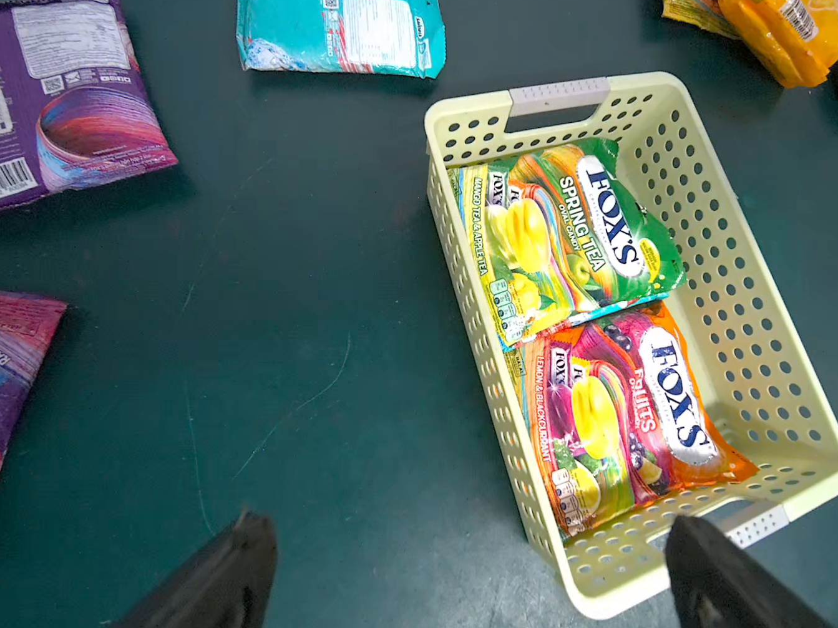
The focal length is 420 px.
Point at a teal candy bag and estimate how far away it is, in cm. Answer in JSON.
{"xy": [338, 7], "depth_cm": 34.5}
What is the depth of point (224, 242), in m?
0.303
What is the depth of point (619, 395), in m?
0.303
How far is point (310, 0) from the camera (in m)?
0.342
